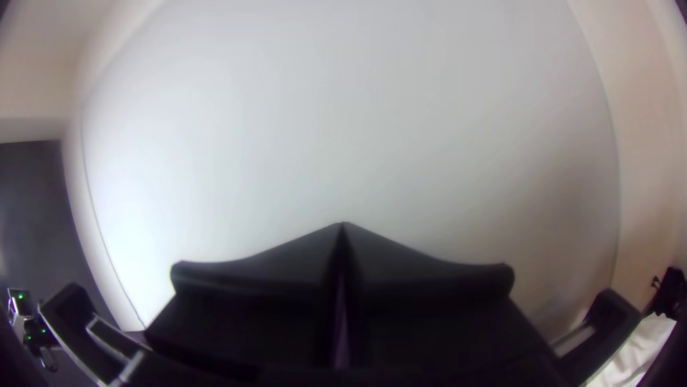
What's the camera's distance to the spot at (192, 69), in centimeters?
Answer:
35 centimeters.
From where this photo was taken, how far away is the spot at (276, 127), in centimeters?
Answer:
33 centimeters.
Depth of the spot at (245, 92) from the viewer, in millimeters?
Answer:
339 millimeters.
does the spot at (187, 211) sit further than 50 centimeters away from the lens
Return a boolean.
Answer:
False
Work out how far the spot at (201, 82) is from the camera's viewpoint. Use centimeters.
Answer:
35 centimeters.
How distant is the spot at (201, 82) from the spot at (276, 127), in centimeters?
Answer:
17 centimeters.
